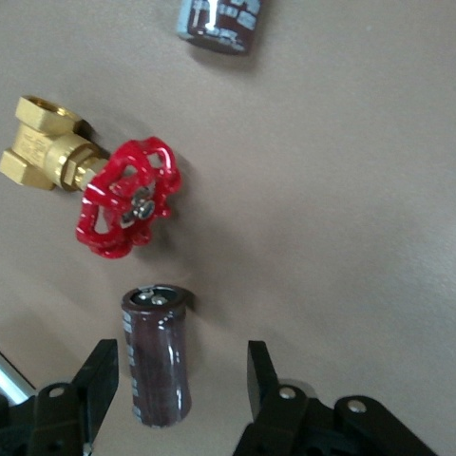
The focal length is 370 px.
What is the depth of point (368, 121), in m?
0.151
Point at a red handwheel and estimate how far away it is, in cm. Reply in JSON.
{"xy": [129, 196], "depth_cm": 13.3}
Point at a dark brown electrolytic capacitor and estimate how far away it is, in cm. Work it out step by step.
Pixel: (157, 356)
Opposite edges: (153, 425), (158, 284)
Size in the image = √((158 − 153)² + (425 − 284)²) = 141 px
Real size ≈ 6.6 cm
Distance = focal length × real size ÷ size in the image = 370 × 6.6 ÷ 141 = 17.3 cm
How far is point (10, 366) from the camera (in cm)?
21.0
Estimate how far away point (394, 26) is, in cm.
14.1
